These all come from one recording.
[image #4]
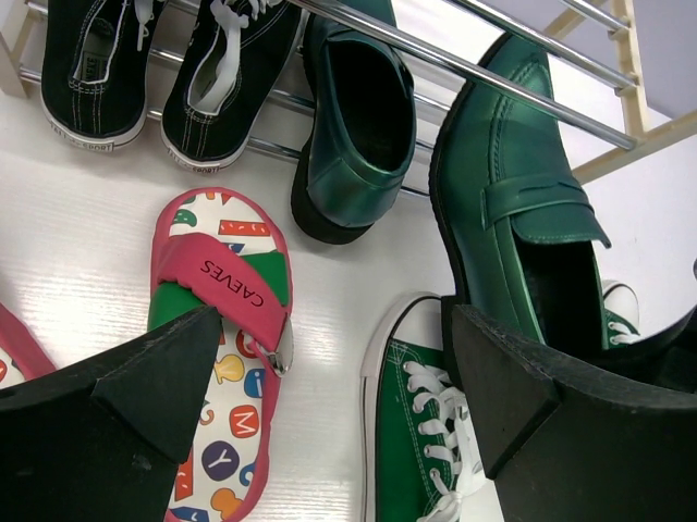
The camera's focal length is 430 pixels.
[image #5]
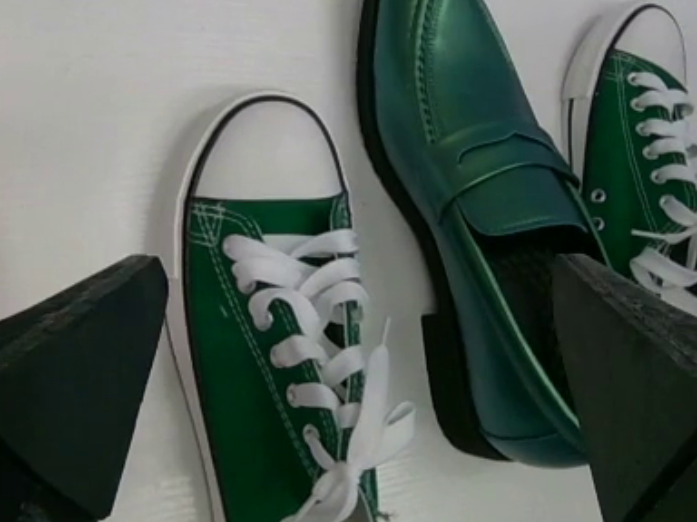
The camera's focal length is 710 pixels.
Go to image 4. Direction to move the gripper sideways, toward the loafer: right.
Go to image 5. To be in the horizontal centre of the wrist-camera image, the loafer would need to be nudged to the left.
